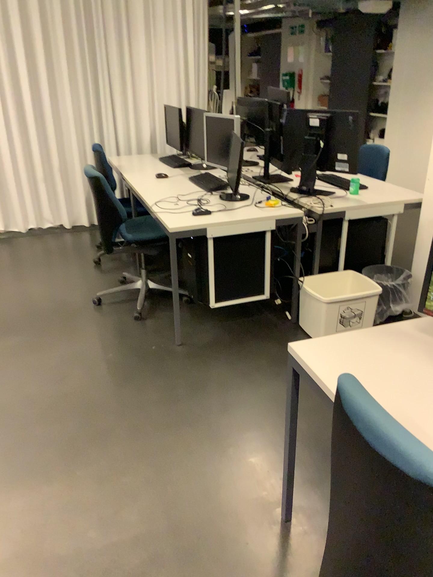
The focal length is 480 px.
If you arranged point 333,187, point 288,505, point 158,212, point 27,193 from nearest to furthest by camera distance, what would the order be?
point 288,505 → point 158,212 → point 333,187 → point 27,193

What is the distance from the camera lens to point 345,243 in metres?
3.01

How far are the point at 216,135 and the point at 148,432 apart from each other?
2.23m

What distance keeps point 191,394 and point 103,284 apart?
1543mm

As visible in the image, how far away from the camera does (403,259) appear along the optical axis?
3.18m

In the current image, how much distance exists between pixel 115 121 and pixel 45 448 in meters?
3.51

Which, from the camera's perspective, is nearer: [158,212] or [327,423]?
[327,423]

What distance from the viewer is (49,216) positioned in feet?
15.9

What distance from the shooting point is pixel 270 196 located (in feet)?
10.0

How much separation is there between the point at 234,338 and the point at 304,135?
138 cm

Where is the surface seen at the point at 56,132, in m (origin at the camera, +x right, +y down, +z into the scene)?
(-1.52, -1.43, 4.61)

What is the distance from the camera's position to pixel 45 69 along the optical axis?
4.39 meters

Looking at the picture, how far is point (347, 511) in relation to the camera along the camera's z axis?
917mm

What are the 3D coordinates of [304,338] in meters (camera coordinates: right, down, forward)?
(0.53, 0.33, 2.88)

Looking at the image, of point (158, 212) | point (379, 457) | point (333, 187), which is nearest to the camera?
point (379, 457)

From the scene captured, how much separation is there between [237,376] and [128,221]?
127 cm

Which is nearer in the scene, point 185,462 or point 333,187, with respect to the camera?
point 185,462

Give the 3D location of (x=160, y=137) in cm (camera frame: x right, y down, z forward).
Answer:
(-56, -146, 486)

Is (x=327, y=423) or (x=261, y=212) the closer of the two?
(x=327, y=423)

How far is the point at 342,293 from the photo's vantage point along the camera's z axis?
273 cm

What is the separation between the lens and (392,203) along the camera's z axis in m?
2.96

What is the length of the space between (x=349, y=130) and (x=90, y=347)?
2.43 meters

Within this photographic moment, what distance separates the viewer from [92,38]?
4.39 m
